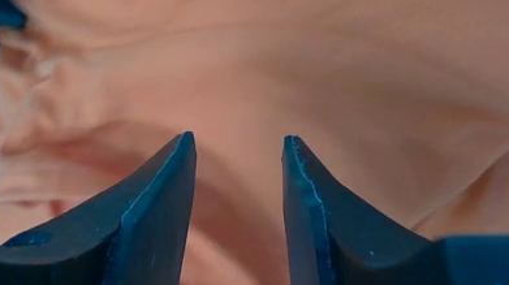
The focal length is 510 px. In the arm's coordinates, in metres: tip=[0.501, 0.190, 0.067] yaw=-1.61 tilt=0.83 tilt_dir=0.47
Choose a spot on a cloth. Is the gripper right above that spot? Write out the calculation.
Cloth: at (457, 22)
Spot straight below the gripper: (299, 115)
Error right in the picture: about 0.053 m
Error up in the picture: about 0.035 m
Picture right, in the arm's axes = (cos(yaw), sin(yaw)) = (cos(-1.61), sin(-1.61)) = (-0.039, -0.999)
Picture up, in the arm's axes = (-sin(yaw), cos(yaw)) = (0.999, -0.039)
Move = error right * picture right + error up * picture up = 0.053 * (-0.039, -0.999) + 0.035 * (0.999, -0.039) = (0.033, -0.054) m
Goal = tip + move = (0.501, 0.190) + (0.033, -0.054) = (0.534, 0.136) m
Length of the move = sqrt(0.033^2 + (-0.054)^2) = 0.063 m
Lined up (within 0.02 m)? 0.063 >= 0.02, so no
